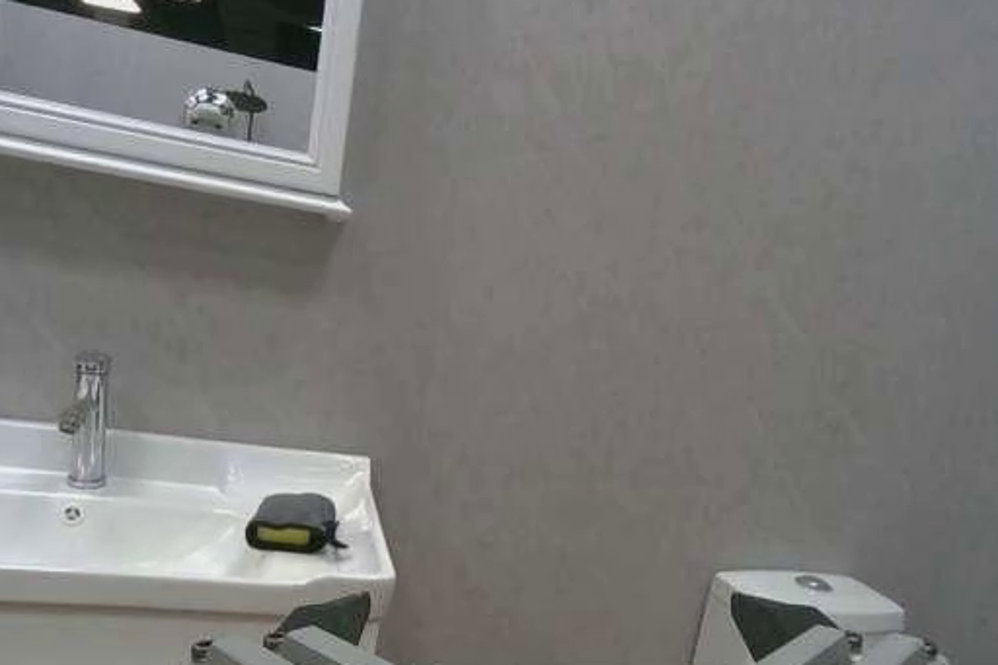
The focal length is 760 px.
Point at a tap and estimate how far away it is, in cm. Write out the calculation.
Pixel: (84, 418)
Opposite edges: (81, 488), (86, 352)
Apparent size = √((86 - 81)² + (488 - 352)²) = 136 px
Physical size ≈ 19.5 cm
Distance from the camera = focal length × physical size / apparent size = 760 × 19.5 / 136 = 109.0 cm
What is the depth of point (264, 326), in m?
1.167
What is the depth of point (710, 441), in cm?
140.1
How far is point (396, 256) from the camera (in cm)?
119.8
